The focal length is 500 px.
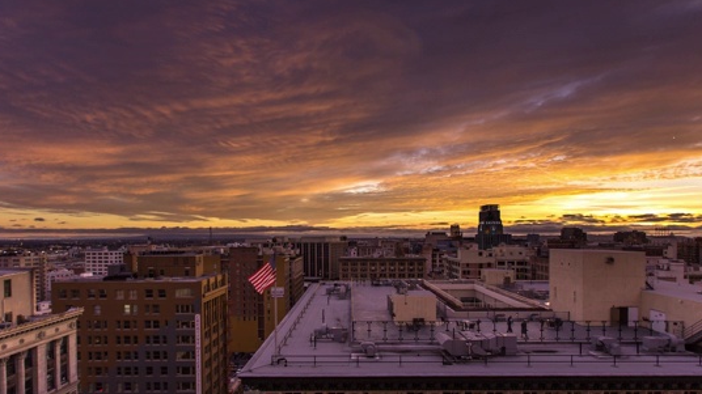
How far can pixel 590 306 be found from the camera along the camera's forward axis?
57216 mm

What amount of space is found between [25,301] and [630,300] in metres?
72.5

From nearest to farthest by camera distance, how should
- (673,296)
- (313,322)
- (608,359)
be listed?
(608,359) < (673,296) < (313,322)

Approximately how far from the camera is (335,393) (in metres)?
41.2

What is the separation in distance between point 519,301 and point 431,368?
3432 cm

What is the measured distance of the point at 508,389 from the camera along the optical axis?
133 ft

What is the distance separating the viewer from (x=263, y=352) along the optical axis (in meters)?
46.7

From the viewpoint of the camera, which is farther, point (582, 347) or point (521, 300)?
point (521, 300)

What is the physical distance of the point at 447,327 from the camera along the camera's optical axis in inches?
2156

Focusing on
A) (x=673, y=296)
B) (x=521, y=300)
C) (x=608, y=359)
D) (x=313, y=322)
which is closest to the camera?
(x=608, y=359)

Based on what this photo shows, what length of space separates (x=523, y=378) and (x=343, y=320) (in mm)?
26622

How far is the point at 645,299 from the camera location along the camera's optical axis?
55512mm

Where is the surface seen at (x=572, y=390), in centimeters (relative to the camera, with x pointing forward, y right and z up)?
(4075, 1838, -1606)

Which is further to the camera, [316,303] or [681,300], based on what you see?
[316,303]

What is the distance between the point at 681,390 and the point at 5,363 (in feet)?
213

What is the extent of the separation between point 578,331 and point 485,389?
1958 cm

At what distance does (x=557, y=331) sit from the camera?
53.9m

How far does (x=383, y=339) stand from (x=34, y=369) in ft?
135

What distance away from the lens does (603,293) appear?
57.3 metres

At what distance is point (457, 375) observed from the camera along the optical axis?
130 ft

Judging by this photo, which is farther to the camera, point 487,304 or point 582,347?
point 487,304

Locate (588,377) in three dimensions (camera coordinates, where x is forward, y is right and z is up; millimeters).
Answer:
(39622, 19138, -14564)

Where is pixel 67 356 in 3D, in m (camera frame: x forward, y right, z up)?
(65.59, -37.08, -20.95)
